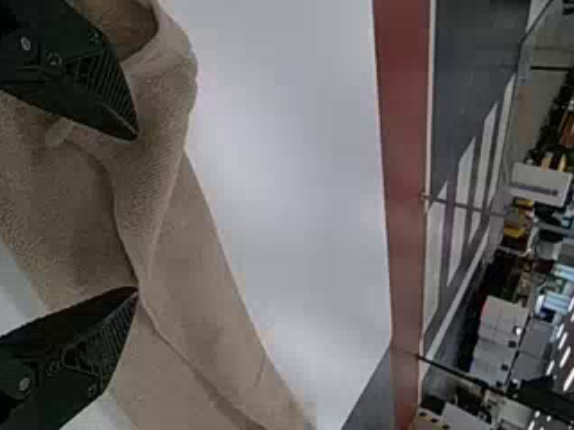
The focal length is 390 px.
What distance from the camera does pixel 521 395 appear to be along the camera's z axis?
4.554 m

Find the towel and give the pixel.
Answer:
[162,180]

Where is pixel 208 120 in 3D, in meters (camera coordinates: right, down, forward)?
(-0.067, -0.081, 0.333)

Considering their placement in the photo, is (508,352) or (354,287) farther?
(508,352)

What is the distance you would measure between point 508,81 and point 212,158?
637.5cm

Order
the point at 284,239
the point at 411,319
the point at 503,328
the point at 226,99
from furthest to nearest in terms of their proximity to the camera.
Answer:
the point at 503,328 > the point at 411,319 > the point at 284,239 > the point at 226,99

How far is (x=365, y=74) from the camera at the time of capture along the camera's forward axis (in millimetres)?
518

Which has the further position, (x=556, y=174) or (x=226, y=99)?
(x=556, y=174)

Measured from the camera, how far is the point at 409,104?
2796 millimetres

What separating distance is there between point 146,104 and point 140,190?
0.062 metres

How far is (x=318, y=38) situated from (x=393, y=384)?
500.6 cm

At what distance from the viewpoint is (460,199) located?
4.897 metres

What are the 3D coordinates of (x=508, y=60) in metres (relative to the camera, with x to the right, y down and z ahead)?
(2.953, -2.072, 5.167)

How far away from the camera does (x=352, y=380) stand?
2.663 feet

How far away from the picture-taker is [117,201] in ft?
0.936

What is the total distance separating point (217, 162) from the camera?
0.355 metres

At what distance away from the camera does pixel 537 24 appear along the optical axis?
19.716 ft

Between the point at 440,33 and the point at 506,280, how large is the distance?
23.809 ft
